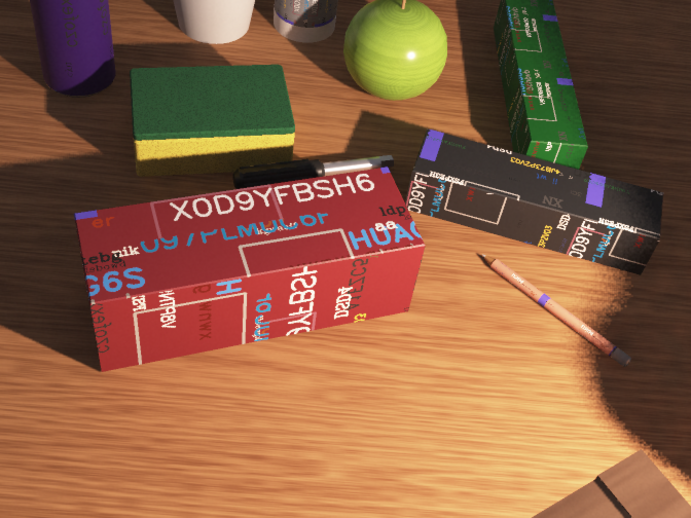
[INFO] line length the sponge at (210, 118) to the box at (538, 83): 25 cm
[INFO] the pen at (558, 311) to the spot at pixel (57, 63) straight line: 39 cm
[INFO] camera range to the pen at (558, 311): 60 cm
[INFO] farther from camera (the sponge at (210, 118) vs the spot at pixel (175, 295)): The sponge at (210, 118)
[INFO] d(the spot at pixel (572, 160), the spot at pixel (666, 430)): 21 cm
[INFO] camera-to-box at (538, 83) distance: 70 cm
